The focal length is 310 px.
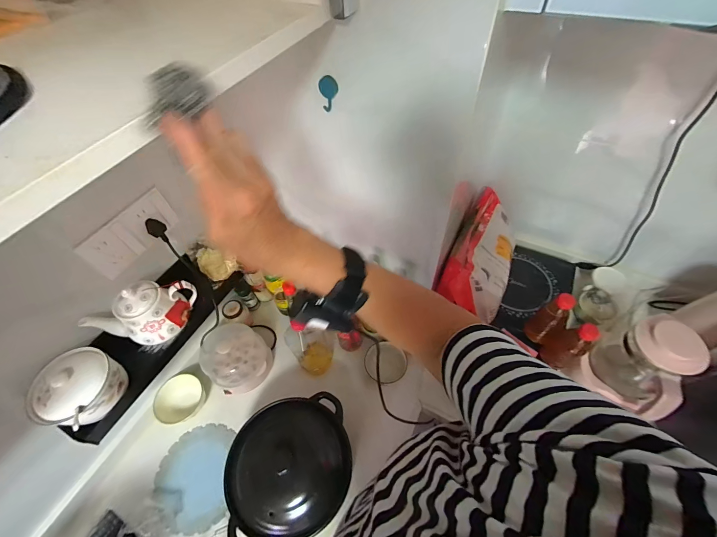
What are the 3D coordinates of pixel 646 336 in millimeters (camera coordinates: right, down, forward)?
(549, 130, 593)

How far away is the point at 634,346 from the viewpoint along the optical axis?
61.0cm

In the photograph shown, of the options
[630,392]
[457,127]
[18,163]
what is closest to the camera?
[18,163]

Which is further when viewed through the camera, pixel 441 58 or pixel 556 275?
pixel 556 275

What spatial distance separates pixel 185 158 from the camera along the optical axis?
22.9cm

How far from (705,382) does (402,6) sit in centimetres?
76.0

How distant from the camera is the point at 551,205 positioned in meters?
0.92

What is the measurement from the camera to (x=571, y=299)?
2.129 feet

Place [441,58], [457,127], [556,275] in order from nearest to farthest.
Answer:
[441,58]
[457,127]
[556,275]

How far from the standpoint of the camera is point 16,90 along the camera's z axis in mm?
245

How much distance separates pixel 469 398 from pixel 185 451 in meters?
0.77

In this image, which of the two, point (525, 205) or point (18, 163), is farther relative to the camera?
point (525, 205)

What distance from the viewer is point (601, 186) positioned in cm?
80.8

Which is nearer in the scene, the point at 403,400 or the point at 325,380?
the point at 403,400

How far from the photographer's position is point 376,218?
640mm

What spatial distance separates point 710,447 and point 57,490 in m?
1.20

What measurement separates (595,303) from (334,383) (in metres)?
0.70

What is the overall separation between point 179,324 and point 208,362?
206 millimetres

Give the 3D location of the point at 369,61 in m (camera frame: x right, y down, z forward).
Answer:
(0.014, -0.272, 0.408)

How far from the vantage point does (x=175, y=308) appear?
1.986 ft

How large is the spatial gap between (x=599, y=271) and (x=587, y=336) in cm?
35.2

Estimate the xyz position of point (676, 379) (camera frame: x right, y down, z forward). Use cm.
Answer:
(57.2, 19.9, 56.0)

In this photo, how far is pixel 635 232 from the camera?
0.81 meters
